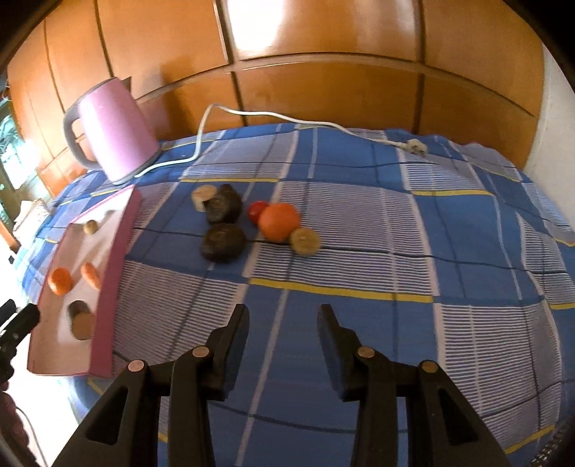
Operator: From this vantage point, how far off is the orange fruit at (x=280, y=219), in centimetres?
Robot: 19.8 centimetres
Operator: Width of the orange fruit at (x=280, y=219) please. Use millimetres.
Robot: 38 millimetres
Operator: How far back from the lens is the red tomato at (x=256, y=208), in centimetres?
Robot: 22.8 centimetres
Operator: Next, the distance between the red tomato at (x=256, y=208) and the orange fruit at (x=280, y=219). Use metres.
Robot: 0.042 metres
